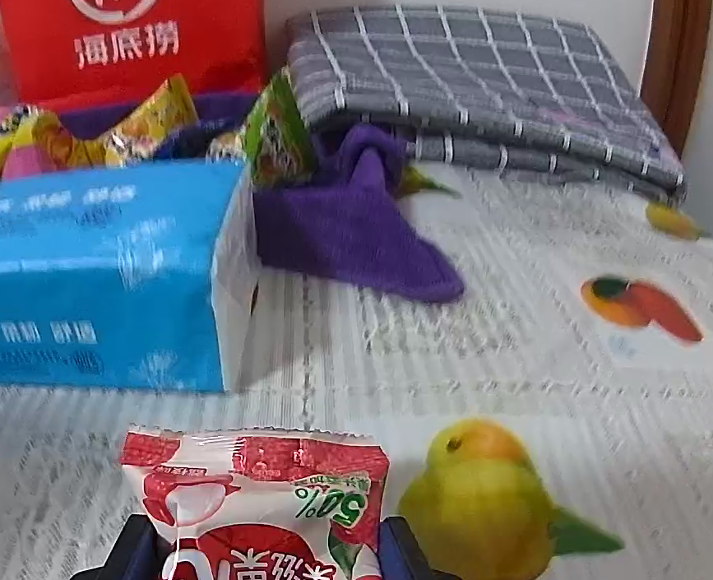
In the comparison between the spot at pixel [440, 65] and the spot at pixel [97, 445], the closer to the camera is the spot at pixel [97, 445].
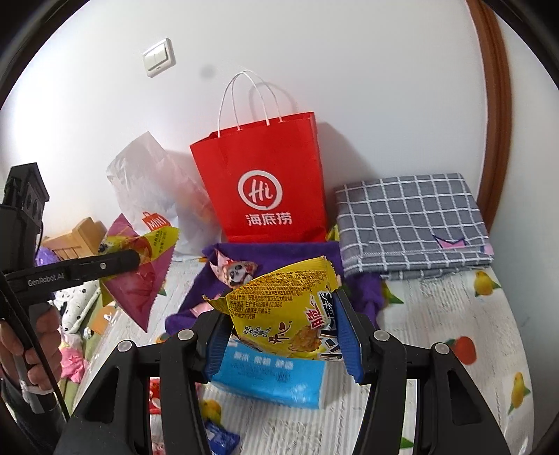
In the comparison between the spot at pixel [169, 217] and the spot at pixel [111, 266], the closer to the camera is the spot at pixel [111, 266].
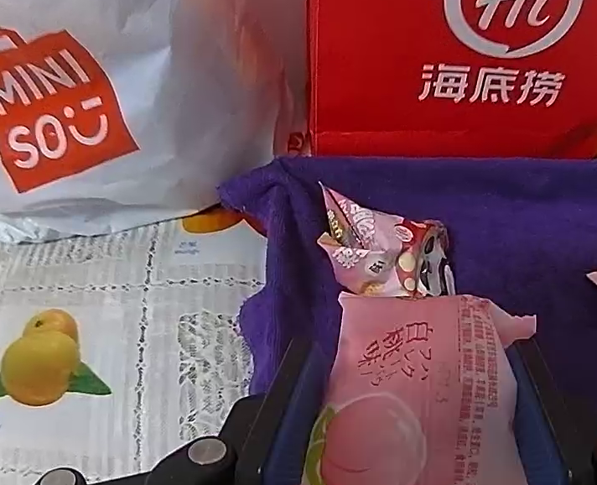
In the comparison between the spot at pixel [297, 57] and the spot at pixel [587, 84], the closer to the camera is the spot at pixel [587, 84].
